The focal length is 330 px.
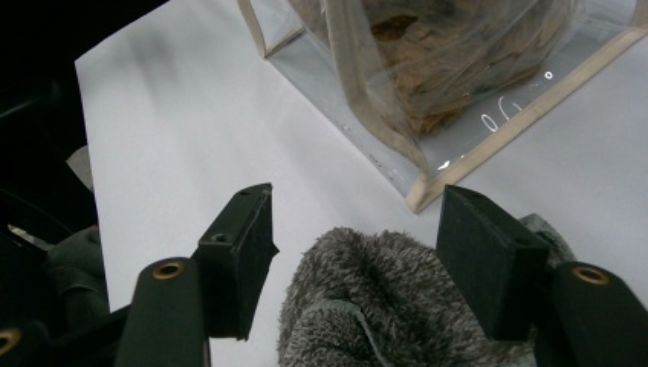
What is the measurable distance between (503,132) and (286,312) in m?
0.171

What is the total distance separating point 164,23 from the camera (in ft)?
1.585

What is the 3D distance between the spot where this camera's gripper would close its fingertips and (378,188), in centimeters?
10.9

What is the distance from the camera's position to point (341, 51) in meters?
0.125

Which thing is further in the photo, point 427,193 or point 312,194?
point 312,194

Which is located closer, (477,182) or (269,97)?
(477,182)

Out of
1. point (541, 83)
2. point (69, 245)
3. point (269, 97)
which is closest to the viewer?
point (541, 83)

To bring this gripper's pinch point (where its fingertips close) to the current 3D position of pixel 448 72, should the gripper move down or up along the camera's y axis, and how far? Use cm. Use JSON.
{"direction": "up", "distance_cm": 6.6}

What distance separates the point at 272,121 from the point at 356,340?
7.87 inches

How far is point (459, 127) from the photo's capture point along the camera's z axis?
22.3 centimetres

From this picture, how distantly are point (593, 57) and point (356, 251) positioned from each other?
20.9 cm

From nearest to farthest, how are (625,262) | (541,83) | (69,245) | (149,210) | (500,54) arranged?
(625,262) → (500,54) → (541,83) → (149,210) → (69,245)

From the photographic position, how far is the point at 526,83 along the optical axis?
225 millimetres

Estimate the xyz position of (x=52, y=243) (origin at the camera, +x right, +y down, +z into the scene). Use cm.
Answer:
(-107.7, 24.1, 130.9)

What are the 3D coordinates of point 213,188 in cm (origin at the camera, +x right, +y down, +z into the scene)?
(-8.9, 0.4, 26.6)

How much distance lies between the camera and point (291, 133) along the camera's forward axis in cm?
27.3

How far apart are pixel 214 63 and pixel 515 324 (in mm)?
387

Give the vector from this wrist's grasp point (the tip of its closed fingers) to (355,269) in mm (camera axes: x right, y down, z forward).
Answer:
(6, 34, 42)

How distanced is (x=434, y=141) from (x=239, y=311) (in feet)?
0.613

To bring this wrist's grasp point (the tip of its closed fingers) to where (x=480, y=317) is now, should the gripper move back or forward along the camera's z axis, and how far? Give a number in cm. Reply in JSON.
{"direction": "back", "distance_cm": 3.5}

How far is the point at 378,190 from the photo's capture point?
0.217 meters

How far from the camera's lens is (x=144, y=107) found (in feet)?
1.215

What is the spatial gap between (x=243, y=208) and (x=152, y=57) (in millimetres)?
439

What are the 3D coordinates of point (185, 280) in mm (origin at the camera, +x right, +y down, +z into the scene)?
(-26, 19, 63)

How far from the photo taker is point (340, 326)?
14.3 centimetres

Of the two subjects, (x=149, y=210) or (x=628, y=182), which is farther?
(x=149, y=210)

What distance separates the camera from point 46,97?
405 millimetres
